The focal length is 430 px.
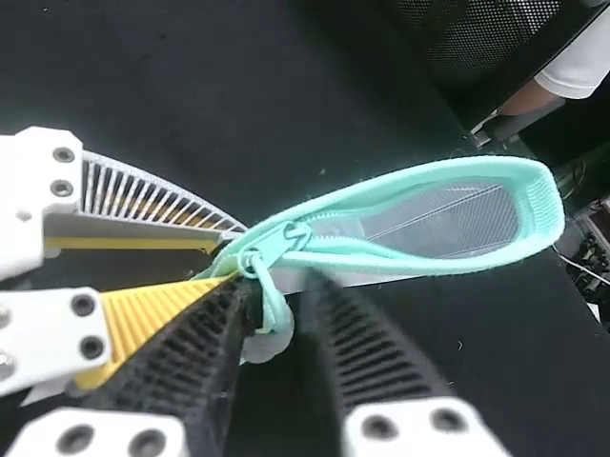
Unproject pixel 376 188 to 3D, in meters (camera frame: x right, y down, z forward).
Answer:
(0.026, -0.012, 0.148)

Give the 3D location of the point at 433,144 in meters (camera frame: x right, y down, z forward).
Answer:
(0.143, -0.084, 0.465)

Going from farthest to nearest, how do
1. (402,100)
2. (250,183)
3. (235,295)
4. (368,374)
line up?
(402,100), (250,183), (235,295), (368,374)

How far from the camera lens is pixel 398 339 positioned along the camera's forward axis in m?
0.09

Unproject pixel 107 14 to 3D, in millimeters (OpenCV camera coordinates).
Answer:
(-171, -185, 387)

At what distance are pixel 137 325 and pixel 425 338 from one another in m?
0.29

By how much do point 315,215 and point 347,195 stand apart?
1.3cm

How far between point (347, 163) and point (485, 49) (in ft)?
0.97

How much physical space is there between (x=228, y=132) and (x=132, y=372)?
32.0 centimetres

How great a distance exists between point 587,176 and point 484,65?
1.45 metres

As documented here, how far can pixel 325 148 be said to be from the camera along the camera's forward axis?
415 millimetres

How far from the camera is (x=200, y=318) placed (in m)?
0.10

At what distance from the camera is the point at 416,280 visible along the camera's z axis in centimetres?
38.2

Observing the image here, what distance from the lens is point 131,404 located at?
78 millimetres

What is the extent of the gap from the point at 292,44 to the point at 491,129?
1.552ft

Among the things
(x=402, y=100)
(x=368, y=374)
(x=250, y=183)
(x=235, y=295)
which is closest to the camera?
(x=368, y=374)

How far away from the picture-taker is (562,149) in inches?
67.43

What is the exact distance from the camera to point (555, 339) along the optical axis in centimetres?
40.9

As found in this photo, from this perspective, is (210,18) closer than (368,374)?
No

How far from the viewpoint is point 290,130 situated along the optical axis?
1.340 feet

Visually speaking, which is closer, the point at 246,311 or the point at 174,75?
the point at 246,311

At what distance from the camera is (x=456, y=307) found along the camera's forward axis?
38.5cm

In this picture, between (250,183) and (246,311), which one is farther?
(250,183)
